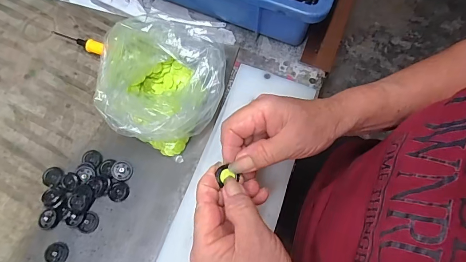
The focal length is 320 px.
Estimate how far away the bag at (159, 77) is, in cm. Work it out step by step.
Edge pixels: (197, 27), (166, 155)
Actual size ≈ 13.9 cm
Size in the image = √((197 - 166)² + (155 - 27)²) = 132 px
Distance from the camera = focal length × actual size / size in the image = 320 × 13.9 / 132 = 33.7 cm
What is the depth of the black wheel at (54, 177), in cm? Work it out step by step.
Edge pixels: (42, 175), (63, 175)
Actual size ≈ 2.2 cm
Size in the image = 63 - 42 = 21 px
Distance from the camera = focal length × actual size / size in the image = 320 × 2.2 / 21 = 33.5 cm
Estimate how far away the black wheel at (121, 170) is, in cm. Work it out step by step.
Edge pixels: (110, 171), (132, 171)
Actual size ≈ 2.2 cm
Size in the image = 132 - 110 = 22 px
Distance from the camera = focal length × actual size / size in the image = 320 × 2.2 / 22 = 32.0 cm
